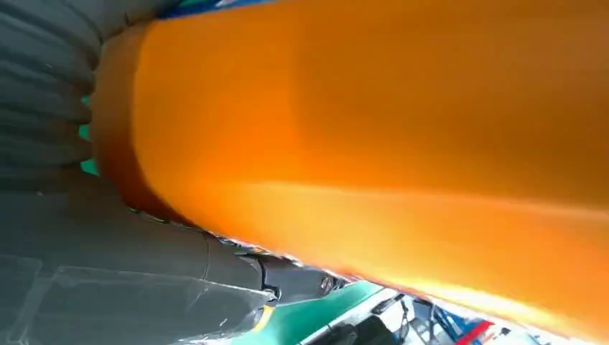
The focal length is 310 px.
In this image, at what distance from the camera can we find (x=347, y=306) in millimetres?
758
